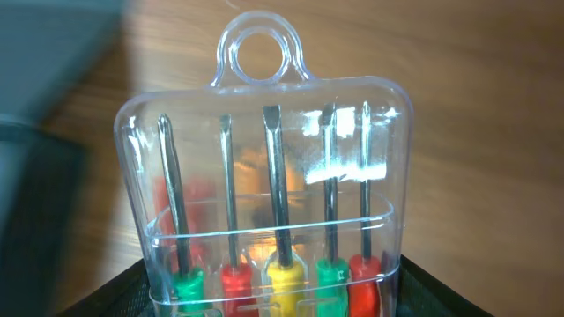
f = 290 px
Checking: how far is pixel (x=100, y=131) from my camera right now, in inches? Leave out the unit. 11.5
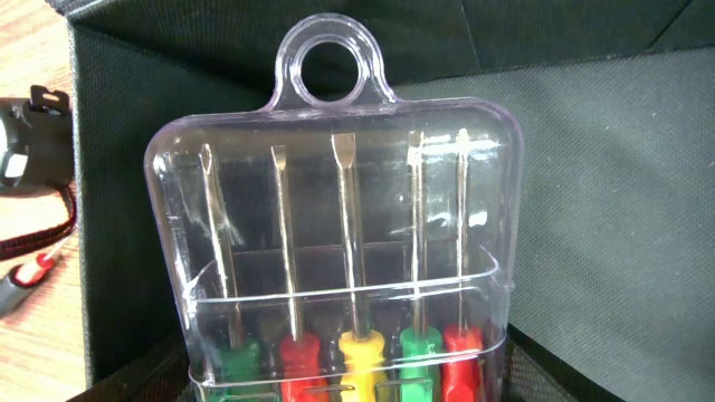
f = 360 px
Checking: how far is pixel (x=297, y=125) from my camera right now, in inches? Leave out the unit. 2.4
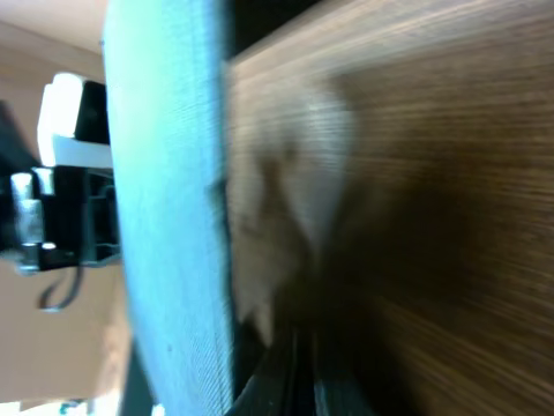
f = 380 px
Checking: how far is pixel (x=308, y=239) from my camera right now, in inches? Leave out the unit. 9.0
